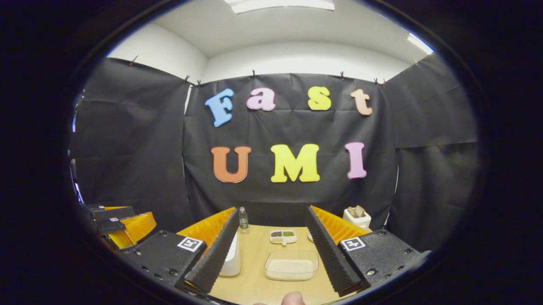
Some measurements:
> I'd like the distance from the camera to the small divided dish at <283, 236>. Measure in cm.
Roughly 71.1 cm.
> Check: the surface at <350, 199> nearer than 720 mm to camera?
No.
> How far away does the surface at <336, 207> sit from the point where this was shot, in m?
0.920 m, roughly.
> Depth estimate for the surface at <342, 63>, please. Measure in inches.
About 47.5 in.
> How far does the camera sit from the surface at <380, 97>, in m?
Estimated at 0.968 m.
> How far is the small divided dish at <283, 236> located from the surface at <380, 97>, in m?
Around 1.654 m, point to point.
